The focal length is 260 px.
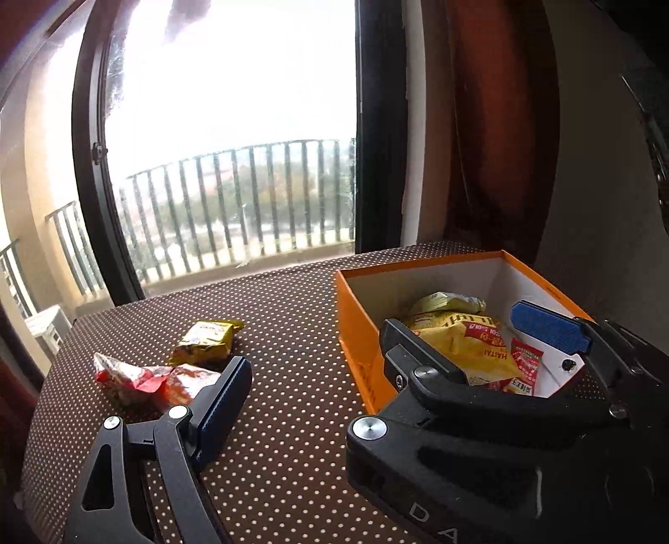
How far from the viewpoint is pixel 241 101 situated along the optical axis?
0.481 metres

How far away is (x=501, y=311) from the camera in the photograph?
14.95 inches

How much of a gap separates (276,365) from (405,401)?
0.951 feet

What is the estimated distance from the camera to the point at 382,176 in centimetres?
66.6

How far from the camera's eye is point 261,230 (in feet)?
2.305

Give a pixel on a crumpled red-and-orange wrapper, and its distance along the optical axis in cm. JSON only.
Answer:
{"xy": [146, 378], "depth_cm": 23.7}

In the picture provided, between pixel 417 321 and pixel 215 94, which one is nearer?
pixel 417 321

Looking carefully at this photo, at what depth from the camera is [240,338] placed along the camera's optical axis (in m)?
0.370

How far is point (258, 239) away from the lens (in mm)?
711

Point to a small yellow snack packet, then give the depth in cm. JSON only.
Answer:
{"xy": [207, 341], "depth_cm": 31.3}

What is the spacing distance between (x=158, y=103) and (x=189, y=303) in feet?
1.656

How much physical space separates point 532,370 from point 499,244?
17.21 inches

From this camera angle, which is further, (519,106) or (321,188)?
(321,188)

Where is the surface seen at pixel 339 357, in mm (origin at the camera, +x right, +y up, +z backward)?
(0, -91, -343)

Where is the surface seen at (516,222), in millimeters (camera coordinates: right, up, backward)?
(448, 171, -533)

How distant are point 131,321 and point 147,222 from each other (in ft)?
0.999

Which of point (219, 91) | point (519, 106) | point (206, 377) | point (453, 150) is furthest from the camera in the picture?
point (453, 150)

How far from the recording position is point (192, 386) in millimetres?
252

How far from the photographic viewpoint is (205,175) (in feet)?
1.817
